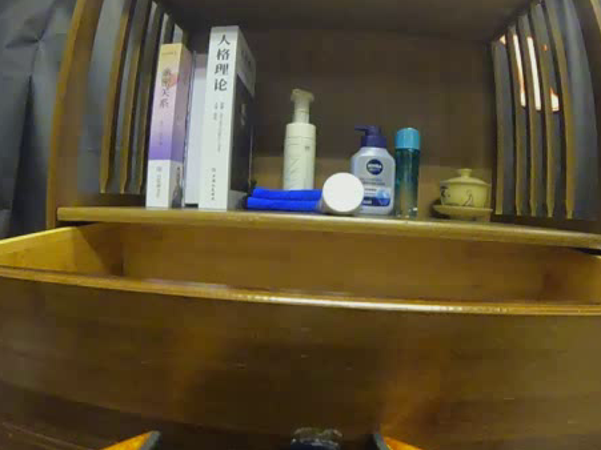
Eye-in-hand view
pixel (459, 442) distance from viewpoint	0.129 m
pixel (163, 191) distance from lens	0.507 m
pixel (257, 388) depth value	0.132 m
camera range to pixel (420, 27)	0.658 m
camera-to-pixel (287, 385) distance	0.131 m
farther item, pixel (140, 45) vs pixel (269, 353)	Pixel (140, 45)
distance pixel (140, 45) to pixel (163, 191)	0.239 m
